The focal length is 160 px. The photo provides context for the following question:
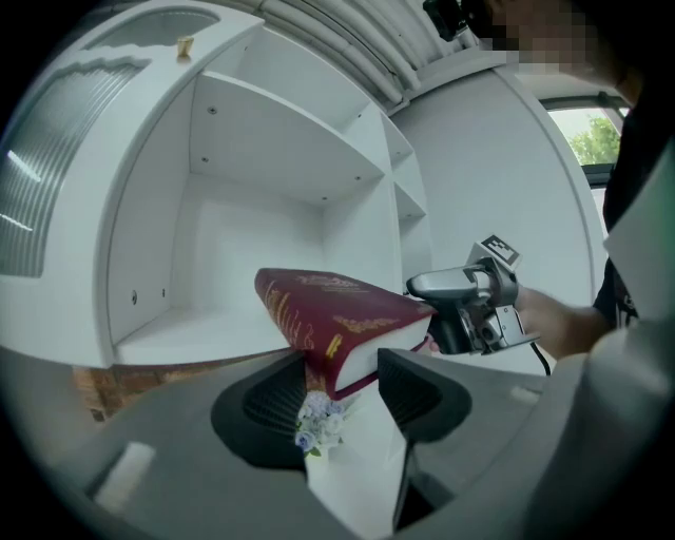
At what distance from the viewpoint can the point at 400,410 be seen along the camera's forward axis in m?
0.066

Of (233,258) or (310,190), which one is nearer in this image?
(233,258)

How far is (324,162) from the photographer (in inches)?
11.52

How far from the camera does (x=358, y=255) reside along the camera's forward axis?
0.386 m

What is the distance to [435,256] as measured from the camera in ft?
2.539

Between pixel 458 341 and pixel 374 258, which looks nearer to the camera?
pixel 458 341

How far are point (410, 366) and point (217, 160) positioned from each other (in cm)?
42.5

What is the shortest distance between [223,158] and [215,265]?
0.723 feet

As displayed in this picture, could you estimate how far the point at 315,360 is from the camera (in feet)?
0.283

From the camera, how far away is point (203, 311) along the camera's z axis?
262mm

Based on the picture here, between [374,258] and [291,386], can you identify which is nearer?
[291,386]

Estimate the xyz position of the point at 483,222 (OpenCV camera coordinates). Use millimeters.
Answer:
(697, -237, 593)

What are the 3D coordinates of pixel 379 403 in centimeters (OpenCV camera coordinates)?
(11.8, 38.8, 37.9)

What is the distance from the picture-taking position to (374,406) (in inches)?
14.21

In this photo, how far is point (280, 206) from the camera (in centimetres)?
39.6

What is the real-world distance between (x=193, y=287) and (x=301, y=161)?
33.5 centimetres

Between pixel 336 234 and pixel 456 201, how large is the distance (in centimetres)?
71.6
